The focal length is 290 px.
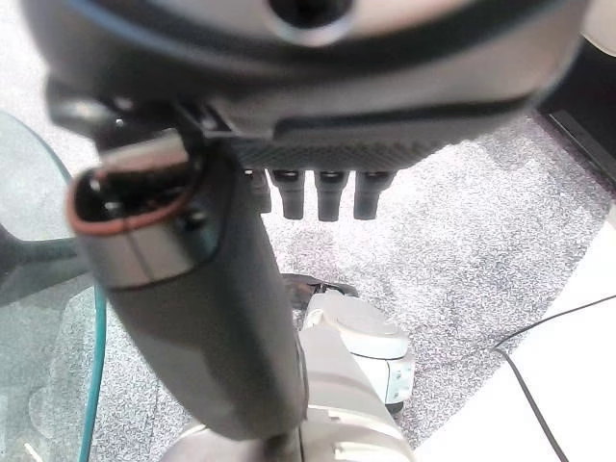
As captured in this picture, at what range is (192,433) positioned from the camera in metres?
0.120

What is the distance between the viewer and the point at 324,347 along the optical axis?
0.227m

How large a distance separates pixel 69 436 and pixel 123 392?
0.434 ft

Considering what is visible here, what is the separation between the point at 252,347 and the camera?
0.073 m

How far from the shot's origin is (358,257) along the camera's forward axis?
0.624 m

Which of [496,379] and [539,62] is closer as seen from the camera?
[539,62]

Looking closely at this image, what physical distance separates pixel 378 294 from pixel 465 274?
189 mm

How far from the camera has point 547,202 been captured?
63.8cm

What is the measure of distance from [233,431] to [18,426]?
81.2cm

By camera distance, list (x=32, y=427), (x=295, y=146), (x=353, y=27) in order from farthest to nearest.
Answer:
(x=32, y=427)
(x=295, y=146)
(x=353, y=27)

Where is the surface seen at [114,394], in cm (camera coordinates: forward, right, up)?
(59.5, -39.4, -31.7)

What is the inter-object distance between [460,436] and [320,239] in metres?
0.483

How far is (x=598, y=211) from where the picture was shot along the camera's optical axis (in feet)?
2.084

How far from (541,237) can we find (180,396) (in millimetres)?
773

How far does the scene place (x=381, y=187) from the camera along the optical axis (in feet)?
0.407

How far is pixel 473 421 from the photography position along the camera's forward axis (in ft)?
1.909

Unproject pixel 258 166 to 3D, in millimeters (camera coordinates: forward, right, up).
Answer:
(80, -13, 20)

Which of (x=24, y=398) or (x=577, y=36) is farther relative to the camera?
(x=24, y=398)

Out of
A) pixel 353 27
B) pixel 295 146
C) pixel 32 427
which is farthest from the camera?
pixel 32 427

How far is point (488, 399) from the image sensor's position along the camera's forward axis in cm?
58.7

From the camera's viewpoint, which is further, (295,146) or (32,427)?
(32,427)

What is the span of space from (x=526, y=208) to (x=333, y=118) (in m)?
0.753

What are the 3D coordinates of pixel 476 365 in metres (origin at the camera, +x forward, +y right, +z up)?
(0.596, 0.348, -0.258)
